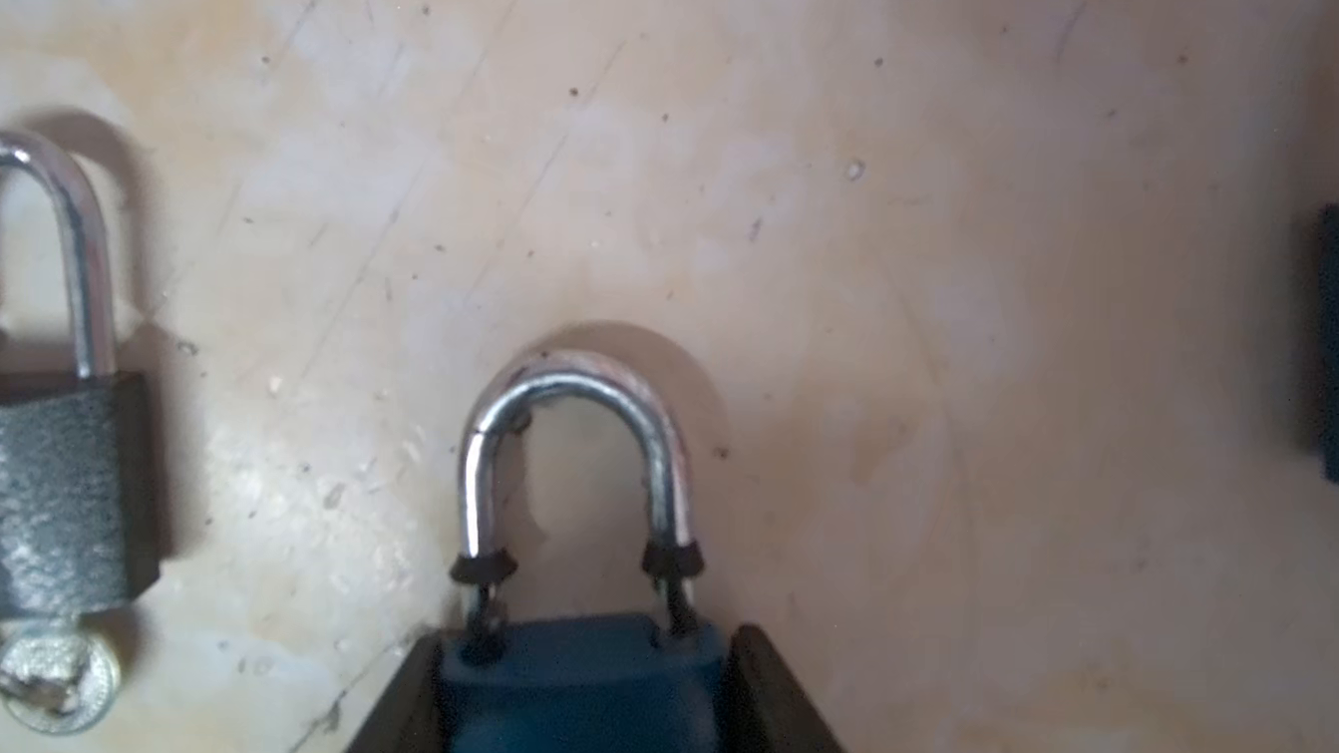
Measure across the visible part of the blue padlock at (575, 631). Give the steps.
Actual span ≈ 3.4 cm
Opposite edges: (461, 636), (713, 627)
Span in pixels = √((713 − 461)² + (636 − 627)²) = 252 px
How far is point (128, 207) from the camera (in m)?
0.094
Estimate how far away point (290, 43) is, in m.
0.091
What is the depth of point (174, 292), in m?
0.094
